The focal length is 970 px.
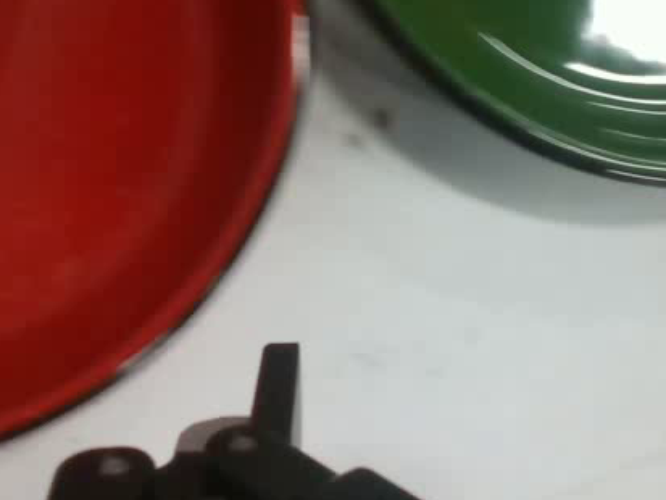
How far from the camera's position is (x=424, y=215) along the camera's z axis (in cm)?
30.7

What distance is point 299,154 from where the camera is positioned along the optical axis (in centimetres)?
30.6

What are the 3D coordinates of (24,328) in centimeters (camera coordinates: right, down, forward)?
(-9.0, 2.3, 29.1)

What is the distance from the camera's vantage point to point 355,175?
0.31 meters

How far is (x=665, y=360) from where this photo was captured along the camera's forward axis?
12.15 inches

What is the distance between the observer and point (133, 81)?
0.30 meters

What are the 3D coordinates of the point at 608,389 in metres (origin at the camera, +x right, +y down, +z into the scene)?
(0.086, 0.043, 0.307)

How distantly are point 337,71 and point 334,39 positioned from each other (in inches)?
0.41

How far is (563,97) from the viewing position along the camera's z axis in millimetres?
303

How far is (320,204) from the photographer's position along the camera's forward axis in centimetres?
30.5

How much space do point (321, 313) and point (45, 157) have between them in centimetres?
9.6

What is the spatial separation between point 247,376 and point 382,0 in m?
0.12

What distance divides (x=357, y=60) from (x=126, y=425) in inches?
5.23

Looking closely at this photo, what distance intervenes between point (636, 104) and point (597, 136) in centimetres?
2.2

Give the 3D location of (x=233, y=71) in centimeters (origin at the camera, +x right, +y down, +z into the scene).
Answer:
(-3.0, -5.4, 29.3)

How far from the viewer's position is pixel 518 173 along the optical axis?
0.31 metres

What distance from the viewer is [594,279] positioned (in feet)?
1.01

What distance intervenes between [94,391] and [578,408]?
0.15 meters
